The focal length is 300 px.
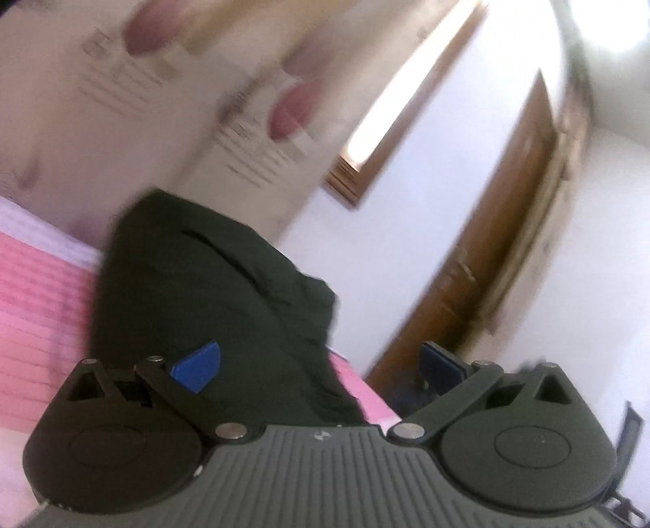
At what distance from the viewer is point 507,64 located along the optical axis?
2.468 ft

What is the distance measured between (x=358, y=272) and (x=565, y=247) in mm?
1209

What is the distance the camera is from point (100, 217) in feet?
1.26

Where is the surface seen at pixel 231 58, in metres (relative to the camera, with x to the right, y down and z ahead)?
(-0.135, -0.319, 0.364)

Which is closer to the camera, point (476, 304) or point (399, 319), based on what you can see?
point (399, 319)

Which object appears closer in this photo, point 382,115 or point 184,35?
point 184,35

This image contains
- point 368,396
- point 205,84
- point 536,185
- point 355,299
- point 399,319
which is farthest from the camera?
point 536,185

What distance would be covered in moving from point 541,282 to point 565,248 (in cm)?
23.9

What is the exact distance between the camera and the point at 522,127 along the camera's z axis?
0.92 meters

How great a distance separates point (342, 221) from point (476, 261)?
66.3cm

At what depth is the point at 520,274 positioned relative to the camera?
41.69 inches

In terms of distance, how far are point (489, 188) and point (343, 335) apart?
71.9cm

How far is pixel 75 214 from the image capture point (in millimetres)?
356

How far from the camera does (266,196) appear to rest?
516mm

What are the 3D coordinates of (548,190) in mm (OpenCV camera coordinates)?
(1087, -370, 1103)

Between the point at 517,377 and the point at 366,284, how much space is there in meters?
0.72

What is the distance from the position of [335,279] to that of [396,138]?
371mm

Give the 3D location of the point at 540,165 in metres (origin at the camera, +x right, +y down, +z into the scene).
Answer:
(1.058, -0.490, 1.105)

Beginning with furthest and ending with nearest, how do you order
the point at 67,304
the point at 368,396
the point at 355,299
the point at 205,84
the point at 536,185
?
1. the point at 536,185
2. the point at 355,299
3. the point at 368,396
4. the point at 205,84
5. the point at 67,304

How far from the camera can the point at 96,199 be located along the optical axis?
0.37 metres

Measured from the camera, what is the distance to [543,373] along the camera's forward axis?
0.07 metres

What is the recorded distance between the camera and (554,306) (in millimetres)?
1109

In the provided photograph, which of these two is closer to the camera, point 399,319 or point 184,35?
point 184,35
